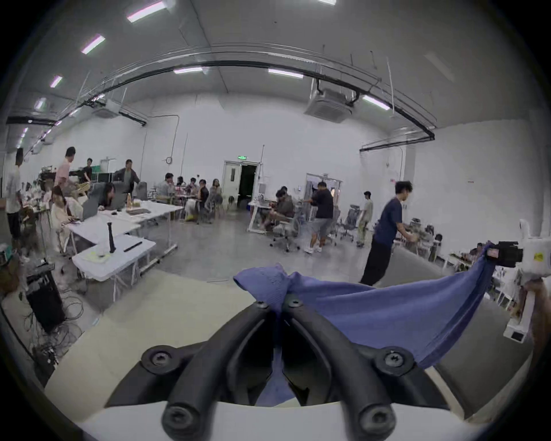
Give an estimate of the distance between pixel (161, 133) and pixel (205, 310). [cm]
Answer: Straight line: 826.3 cm.
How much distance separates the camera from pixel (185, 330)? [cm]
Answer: The depth is 67.0 cm.
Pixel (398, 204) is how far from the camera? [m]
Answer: I'd say 1.603 m.
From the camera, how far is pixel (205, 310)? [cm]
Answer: 86.8 cm.
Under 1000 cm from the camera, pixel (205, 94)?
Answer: Yes
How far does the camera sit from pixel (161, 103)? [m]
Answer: Maybe 5.312 m.
